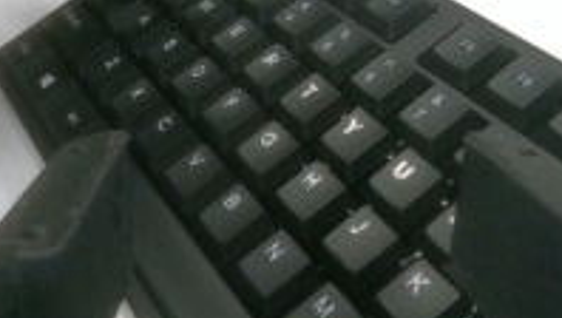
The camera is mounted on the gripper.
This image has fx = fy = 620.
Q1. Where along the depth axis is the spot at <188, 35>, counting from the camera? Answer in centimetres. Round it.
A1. 21 centimetres.

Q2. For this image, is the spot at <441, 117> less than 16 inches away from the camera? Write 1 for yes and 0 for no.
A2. 1

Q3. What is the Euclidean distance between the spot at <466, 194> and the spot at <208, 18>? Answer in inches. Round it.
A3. Looks like 5 inches.

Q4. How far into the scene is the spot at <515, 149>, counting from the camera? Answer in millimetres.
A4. I'd estimate 92 millimetres.

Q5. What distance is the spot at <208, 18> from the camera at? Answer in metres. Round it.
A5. About 0.21 metres from the camera.

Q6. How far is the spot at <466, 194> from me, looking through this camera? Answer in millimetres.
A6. Its depth is about 97 millimetres.

